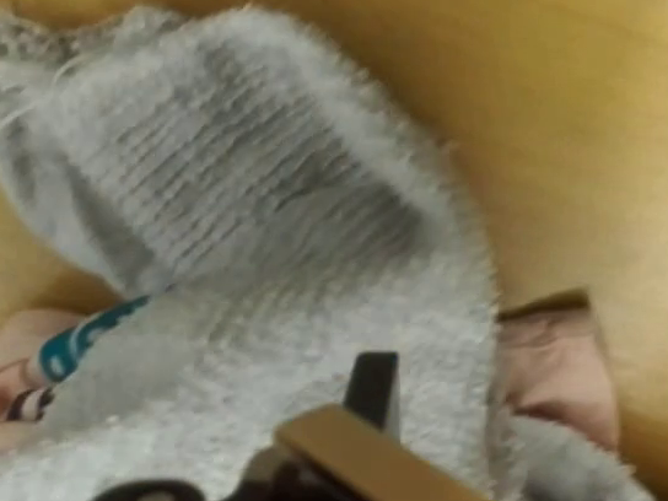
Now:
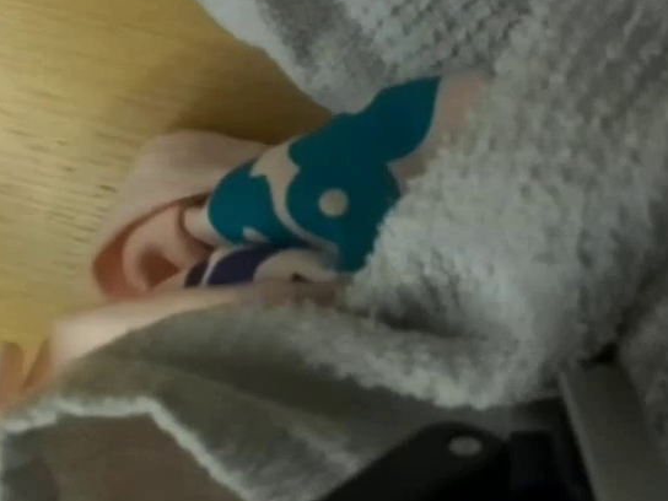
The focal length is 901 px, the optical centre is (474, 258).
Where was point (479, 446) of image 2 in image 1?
on the gripper
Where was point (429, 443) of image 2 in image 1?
on the gripper
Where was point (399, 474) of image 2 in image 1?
on the gripper
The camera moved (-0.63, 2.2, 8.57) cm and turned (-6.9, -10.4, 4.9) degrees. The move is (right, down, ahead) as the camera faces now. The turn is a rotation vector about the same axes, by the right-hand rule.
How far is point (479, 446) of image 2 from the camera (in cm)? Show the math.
Same point in image 1: it moves with the camera, so can't triangulate
Estimated depth ≈ 11.8 cm
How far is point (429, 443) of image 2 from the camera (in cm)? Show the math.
Same point in image 1: it moves with the camera, so can't triangulate
Estimated depth ≈ 11.8 cm
